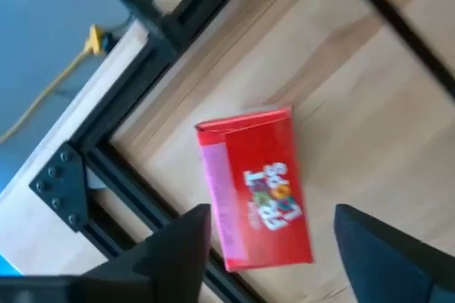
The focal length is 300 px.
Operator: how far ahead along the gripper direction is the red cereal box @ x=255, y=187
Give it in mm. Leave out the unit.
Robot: 16
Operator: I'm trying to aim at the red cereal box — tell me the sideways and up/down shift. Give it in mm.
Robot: left by 8, up by 6
